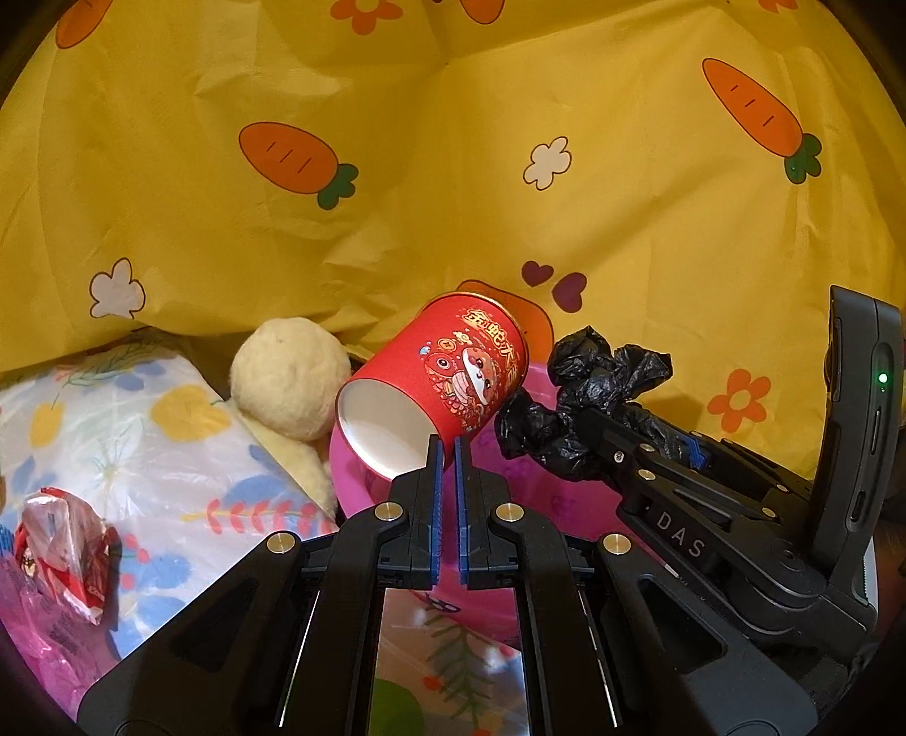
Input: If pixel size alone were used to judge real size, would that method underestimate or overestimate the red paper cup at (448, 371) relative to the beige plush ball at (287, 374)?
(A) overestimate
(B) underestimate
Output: (A)
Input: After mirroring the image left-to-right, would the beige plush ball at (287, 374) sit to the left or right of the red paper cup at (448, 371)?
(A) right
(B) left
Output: (A)
